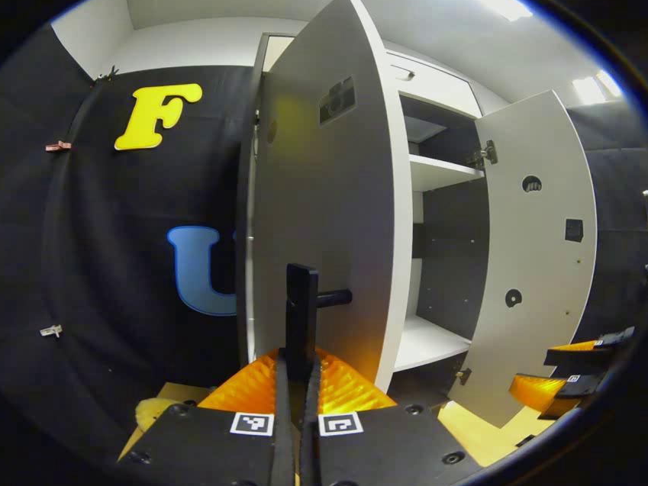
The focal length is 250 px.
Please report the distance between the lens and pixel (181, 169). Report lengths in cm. 47.6 centimetres.
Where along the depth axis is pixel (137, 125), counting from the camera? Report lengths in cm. 42.1 centimetres.
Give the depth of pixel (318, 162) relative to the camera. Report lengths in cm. 13.7 centimetres.
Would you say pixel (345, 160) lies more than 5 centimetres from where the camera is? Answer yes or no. Yes.
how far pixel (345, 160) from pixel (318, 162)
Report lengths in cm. 2.5 centimetres.
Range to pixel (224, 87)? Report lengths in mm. 495 millimetres.
